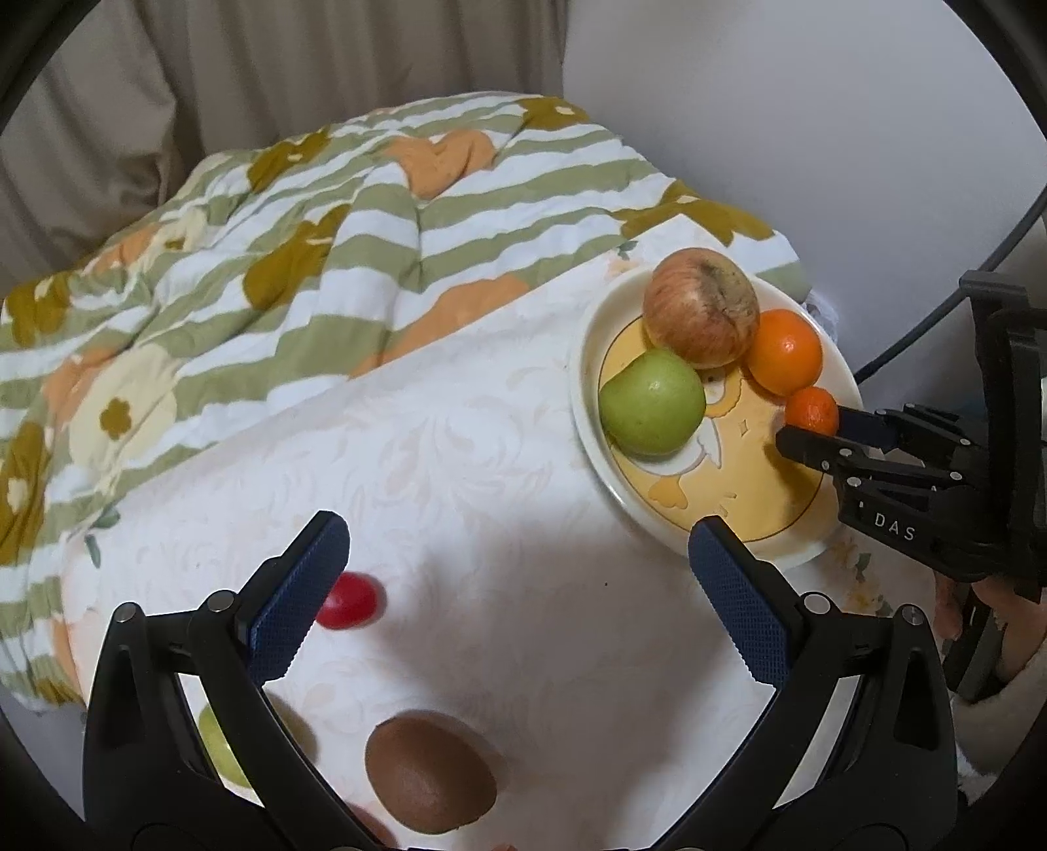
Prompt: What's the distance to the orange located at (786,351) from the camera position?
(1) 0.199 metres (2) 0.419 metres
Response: (1) 0.199 metres

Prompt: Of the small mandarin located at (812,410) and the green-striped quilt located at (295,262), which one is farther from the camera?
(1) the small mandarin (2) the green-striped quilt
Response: (2) the green-striped quilt

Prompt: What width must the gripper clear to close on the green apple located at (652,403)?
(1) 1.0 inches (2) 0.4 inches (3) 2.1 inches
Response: (3) 2.1 inches

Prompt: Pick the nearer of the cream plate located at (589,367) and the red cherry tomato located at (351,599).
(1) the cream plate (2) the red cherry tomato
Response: (2) the red cherry tomato

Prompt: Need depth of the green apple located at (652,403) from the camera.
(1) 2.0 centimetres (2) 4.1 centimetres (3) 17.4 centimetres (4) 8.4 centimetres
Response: (3) 17.4 centimetres

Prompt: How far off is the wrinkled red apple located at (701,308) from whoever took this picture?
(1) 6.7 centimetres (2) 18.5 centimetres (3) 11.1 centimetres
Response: (2) 18.5 centimetres

